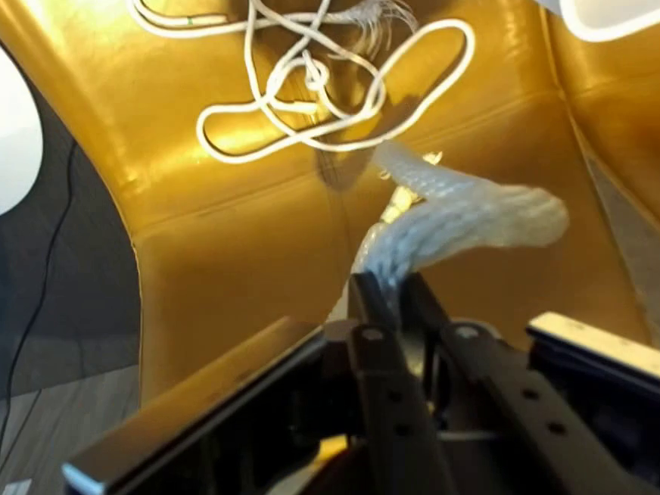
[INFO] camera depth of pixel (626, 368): 11.5 cm
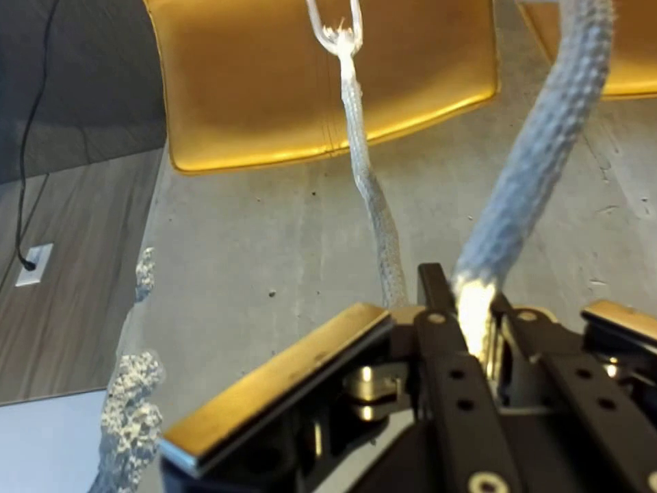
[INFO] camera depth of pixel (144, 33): 146.9 cm
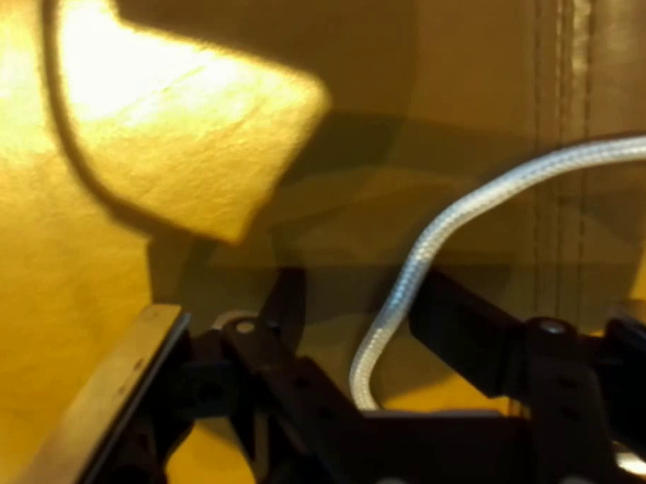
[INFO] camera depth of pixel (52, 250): 15.2 cm
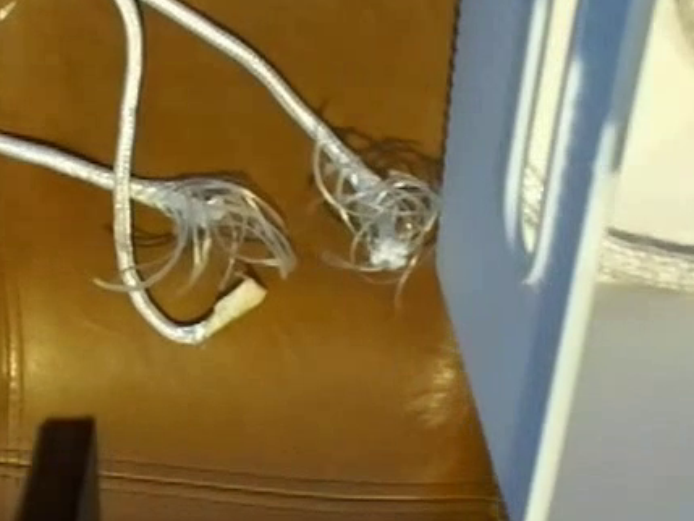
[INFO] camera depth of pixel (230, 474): 49.8 cm
